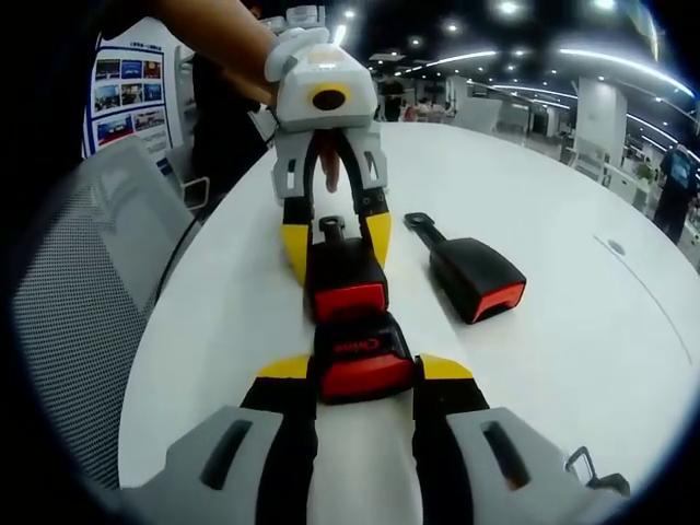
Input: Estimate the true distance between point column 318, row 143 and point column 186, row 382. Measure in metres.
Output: 0.227 m.
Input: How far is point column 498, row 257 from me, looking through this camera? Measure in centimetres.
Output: 15.5 cm.
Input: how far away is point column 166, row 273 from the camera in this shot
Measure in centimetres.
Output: 21.1 cm.
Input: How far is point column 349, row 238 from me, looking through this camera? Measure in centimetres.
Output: 19.8 cm.
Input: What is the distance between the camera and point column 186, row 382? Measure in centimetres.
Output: 11.2 cm.
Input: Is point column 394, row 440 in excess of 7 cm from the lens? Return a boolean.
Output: True
